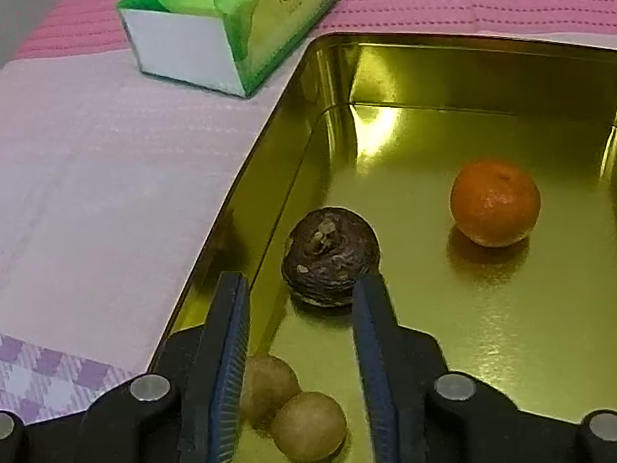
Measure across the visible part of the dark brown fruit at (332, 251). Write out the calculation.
Physical size ≈ 3.9 cm
Opposite edges: (298, 295), (360, 217)
Size in the image = √((360 − 298)² + (295 − 217)²) = 100 px
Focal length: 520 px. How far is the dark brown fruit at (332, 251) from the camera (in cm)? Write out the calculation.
Depth = focal length × physical size / size in the image = 520 × 3.9 / 100 = 20.3 cm
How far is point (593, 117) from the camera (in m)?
0.241
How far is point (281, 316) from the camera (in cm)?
20.2
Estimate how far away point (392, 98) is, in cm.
27.7
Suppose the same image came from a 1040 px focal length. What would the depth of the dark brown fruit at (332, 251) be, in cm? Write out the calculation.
Depth = focal length × physical size / size in the image = 1040 × 3.9 / 100 = 40.6 cm
